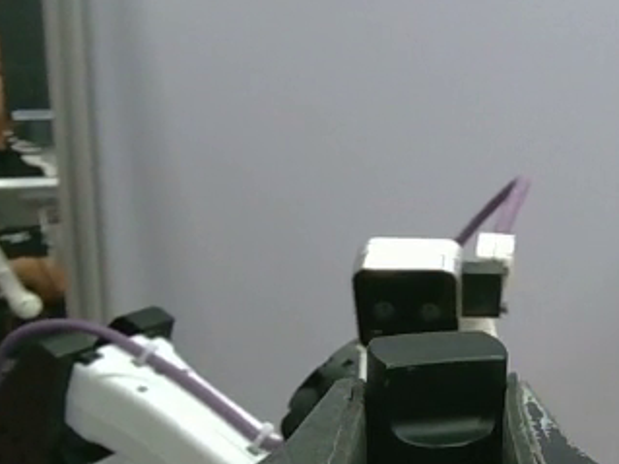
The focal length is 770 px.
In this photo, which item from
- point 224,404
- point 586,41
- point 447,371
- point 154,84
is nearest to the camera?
point 447,371

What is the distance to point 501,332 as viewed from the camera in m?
0.699

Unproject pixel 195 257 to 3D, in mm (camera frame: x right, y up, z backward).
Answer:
(-109, -26, -777)

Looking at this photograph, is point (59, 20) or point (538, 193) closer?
point (538, 193)

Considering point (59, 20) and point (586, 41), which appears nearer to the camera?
point (586, 41)

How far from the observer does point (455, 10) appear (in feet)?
2.183

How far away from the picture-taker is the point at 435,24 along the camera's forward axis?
672 millimetres

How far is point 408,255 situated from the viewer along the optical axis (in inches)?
11.80

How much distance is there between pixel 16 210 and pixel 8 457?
0.738 meters

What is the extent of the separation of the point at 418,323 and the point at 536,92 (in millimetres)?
416

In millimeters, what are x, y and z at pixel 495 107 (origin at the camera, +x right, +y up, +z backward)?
(164, 110, -667)

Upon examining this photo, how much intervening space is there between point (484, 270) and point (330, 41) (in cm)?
44.3

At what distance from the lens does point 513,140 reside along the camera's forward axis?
66.7cm

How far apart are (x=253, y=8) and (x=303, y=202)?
0.177m

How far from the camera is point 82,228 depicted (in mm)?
779

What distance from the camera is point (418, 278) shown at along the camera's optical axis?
29.2 centimetres

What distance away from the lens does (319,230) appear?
0.734m

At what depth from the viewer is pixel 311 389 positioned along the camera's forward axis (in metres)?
0.374

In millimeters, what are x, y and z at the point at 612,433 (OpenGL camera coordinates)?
(287, -192, -682)

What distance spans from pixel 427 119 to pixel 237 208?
20.1cm

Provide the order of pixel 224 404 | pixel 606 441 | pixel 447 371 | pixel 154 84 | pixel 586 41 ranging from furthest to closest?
1. pixel 154 84
2. pixel 606 441
3. pixel 586 41
4. pixel 224 404
5. pixel 447 371

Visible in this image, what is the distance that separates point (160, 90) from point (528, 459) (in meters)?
0.702
